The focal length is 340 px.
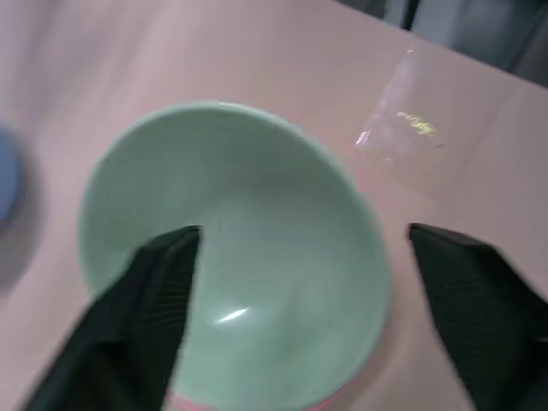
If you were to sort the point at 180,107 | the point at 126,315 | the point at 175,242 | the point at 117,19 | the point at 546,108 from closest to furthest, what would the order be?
the point at 126,315, the point at 175,242, the point at 180,107, the point at 546,108, the point at 117,19

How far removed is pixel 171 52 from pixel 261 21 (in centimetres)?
6.3

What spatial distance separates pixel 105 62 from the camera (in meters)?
0.23

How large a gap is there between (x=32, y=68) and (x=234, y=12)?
0.17m

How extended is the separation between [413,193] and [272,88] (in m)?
0.10

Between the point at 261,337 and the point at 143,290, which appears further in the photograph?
the point at 261,337

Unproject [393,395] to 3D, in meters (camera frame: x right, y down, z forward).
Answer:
(0.051, 0.080, 0.142)

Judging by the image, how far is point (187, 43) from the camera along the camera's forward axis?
218 mm

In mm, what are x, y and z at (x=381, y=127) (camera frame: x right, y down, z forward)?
(58, -43, 181)

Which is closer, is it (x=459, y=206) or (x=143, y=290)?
(x=143, y=290)

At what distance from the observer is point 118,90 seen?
0.23 m

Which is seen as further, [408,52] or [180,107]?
[408,52]

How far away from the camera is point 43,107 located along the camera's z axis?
25.0 cm

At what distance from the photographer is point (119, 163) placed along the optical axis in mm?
133

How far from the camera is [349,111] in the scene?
18.6cm

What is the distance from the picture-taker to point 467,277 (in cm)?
7.1

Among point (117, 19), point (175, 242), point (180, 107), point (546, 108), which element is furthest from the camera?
point (117, 19)

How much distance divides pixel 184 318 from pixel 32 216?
0.23 metres

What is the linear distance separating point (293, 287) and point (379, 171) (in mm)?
76

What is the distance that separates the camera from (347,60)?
188mm

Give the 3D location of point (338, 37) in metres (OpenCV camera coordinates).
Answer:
(0.037, -0.096, 0.190)

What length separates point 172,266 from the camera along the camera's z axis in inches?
2.94

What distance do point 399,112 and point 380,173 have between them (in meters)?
0.03
